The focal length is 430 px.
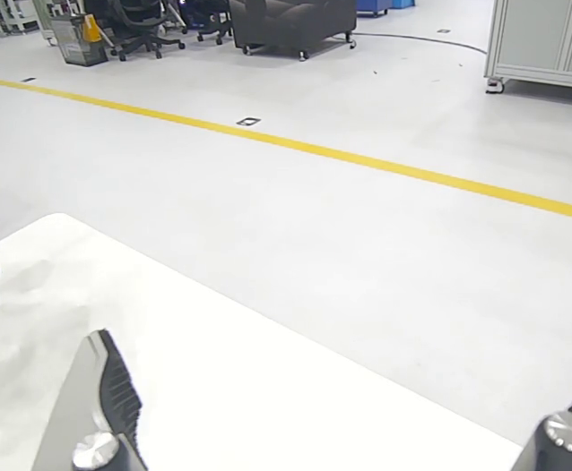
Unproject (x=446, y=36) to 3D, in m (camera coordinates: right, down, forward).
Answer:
(1.406, -1.764, 3.842)

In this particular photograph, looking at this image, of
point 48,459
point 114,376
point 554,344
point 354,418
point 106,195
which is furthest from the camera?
point 106,195

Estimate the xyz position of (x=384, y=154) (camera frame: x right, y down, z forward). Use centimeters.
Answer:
(48.5, -40.6, 217.4)

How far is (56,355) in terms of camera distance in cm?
50.3

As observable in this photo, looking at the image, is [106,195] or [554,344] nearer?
[554,344]

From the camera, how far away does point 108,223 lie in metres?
1.880

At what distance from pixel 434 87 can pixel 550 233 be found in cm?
168.6

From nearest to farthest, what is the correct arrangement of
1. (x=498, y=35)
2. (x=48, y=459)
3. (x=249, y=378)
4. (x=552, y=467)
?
(x=552, y=467) → (x=48, y=459) → (x=249, y=378) → (x=498, y=35)

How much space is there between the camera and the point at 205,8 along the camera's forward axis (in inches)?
154.62

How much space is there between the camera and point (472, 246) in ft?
4.934

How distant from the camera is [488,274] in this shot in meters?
1.373

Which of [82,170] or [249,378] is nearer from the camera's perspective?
[249,378]

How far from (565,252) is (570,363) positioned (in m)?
0.522

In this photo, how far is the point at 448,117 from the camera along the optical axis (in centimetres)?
247.1

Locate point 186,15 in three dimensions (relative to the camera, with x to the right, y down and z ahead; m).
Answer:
(-0.821, -1.820, 3.980)

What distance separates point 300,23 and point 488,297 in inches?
111.16

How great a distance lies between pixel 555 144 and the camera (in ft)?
6.807

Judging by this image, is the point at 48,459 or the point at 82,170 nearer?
the point at 48,459

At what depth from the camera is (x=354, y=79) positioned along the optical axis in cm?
313.1

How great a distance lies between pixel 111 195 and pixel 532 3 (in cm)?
242.6

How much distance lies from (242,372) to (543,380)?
0.945 meters

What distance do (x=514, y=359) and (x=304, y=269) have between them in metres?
0.752

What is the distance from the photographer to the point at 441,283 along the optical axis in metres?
1.372
